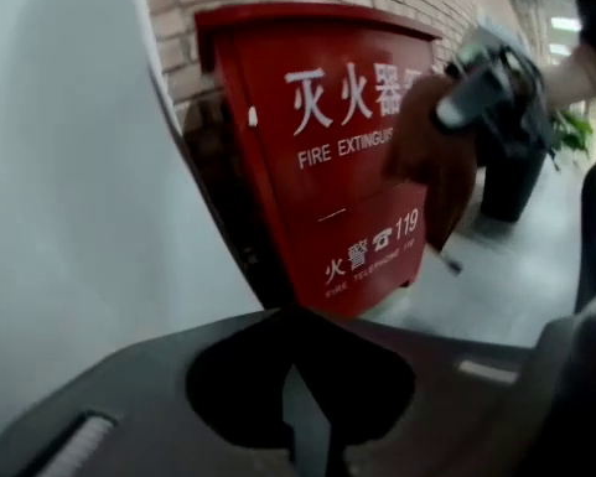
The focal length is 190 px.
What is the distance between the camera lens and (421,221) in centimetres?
35.9

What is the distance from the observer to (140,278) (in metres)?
0.208

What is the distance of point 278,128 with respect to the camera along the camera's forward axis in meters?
0.172

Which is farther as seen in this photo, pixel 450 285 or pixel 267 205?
pixel 450 285

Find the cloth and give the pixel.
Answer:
[426,148]

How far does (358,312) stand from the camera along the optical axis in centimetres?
42.0

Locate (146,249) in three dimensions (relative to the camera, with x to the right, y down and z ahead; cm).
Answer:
(-18.9, 1.8, 19.6)

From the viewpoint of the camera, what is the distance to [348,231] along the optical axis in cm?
27.5

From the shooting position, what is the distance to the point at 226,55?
112 millimetres

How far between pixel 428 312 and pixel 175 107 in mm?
764

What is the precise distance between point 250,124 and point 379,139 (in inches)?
6.97

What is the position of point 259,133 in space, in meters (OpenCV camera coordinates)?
(-0.038, -0.105, 0.167)

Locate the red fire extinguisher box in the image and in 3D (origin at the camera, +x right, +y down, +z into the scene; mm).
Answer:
[324, 174], at (32, -79, 219)

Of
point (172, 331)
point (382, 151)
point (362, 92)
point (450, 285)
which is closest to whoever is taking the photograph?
point (362, 92)

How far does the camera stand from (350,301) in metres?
0.376

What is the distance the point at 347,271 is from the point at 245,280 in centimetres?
17.3

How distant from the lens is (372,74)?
173 mm

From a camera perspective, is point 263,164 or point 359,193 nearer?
point 263,164

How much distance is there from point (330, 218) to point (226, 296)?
210mm
